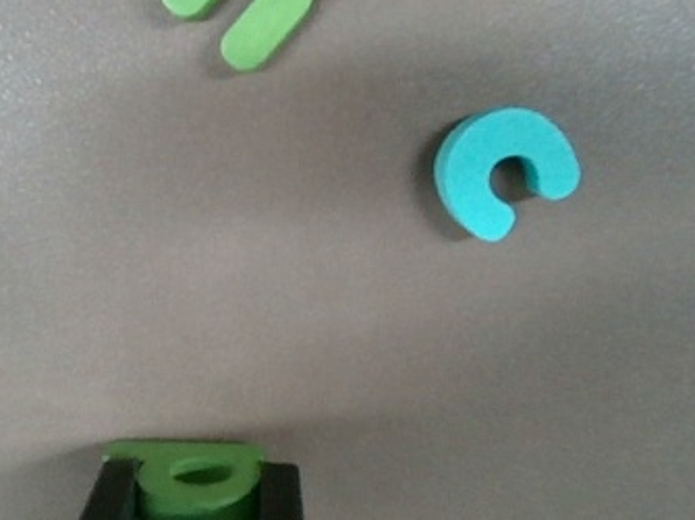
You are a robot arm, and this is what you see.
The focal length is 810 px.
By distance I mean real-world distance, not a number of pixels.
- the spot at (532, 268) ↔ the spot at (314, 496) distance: 2.5 in
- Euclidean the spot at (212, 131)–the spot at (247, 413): 2.3 in
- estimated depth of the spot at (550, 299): 6.6 in
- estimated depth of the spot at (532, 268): 6.5 in
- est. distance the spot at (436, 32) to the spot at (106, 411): 3.9 in
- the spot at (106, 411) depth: 6.3 in
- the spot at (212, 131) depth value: 6.0 in
